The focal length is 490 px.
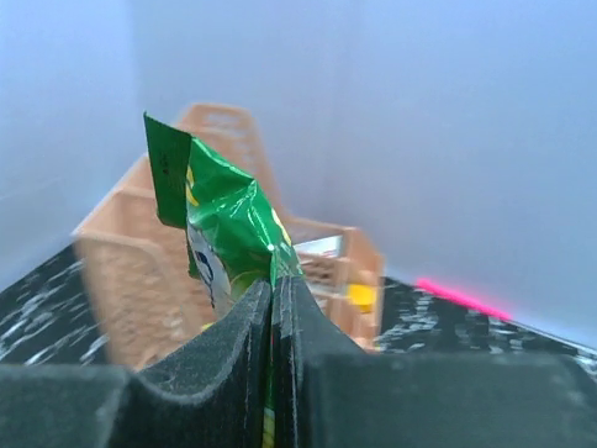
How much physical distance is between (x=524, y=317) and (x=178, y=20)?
75.9cm

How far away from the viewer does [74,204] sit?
877 millimetres

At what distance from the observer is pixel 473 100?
664 mm

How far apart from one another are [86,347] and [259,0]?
0.571 meters

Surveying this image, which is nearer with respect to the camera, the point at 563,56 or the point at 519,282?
the point at 563,56

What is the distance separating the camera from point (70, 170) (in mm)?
844

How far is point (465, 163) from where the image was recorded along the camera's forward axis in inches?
28.07

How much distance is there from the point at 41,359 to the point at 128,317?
231 mm

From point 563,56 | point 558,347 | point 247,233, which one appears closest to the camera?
point 247,233

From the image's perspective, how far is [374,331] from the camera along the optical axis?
2.269 ft

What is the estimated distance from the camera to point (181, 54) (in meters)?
0.855

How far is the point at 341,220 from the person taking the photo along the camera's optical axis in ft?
2.846

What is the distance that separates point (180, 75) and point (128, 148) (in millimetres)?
184

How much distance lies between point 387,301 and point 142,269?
446 mm

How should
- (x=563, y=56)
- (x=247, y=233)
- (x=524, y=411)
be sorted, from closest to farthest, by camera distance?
(x=524, y=411) < (x=247, y=233) < (x=563, y=56)

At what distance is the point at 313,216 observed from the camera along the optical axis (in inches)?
35.17

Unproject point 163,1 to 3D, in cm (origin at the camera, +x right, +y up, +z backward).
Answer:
(-22.7, 37.3, -81.7)

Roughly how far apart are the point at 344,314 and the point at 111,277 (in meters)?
0.315

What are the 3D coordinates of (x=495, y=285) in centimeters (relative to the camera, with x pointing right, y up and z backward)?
(32.1, -10.1, -78.6)

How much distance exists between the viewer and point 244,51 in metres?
0.794

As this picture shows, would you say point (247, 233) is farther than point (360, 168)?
No

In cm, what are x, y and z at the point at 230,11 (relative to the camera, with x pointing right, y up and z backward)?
(-10.8, 33.6, -77.1)
